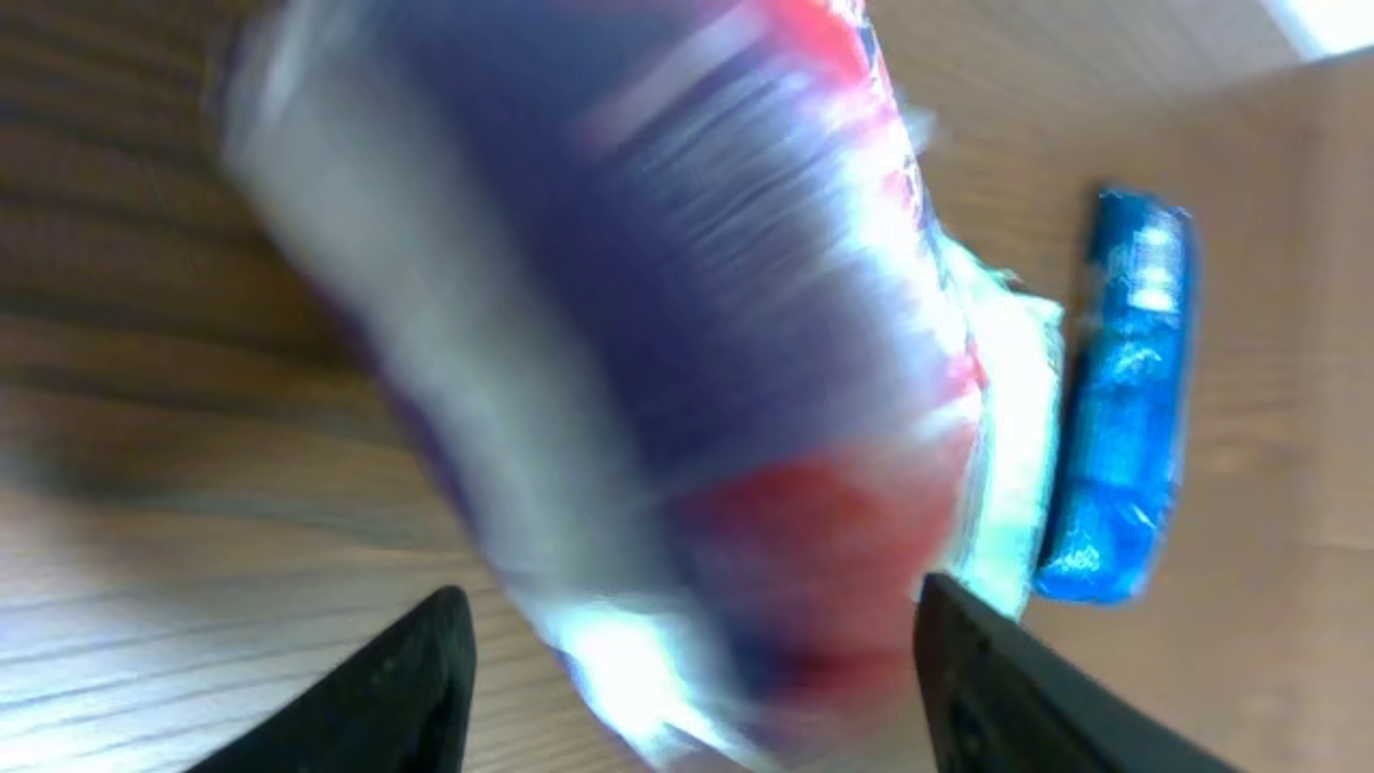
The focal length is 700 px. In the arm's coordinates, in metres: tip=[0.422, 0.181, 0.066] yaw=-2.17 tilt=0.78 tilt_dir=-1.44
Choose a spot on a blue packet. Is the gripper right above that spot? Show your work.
Blue packet: pixel (1113, 497)
Spot straight below the gripper: (480, 554)
Offset right in the picture ≈ 0.269 m
Offset up in the picture ≈ 0.001 m
Picture right, in the arm's axes = (cos(yaw), sin(yaw)) = (cos(-2.17), sin(-2.17)) = (-0.564, -0.826)
Picture up, in the arm's axes = (-sin(yaw), cos(yaw)) = (0.826, -0.564)
Move = offset right × picture right + offset up × picture up = 0.269 × (-0.564, -0.826) + 0.001 × (0.826, -0.564) = (-0.151, -0.223) m
New position = tip + move = (0.422, 0.181) + (-0.151, -0.223) = (0.271, -0.042) m
Length of the move = √((-0.151)² + (-0.223)²) = 0.269 m
Lined up (within 0.02 m)? 0.269 ≥ 0.02, so no
